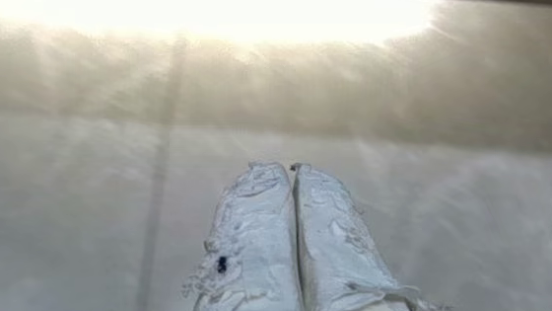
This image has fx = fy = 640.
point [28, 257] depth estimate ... 73 centimetres.
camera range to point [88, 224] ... 76 centimetres.
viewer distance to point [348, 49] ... 91 centimetres.
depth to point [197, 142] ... 82 centimetres.
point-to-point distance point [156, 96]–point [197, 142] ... 9 centimetres.
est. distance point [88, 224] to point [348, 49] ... 43 centimetres.
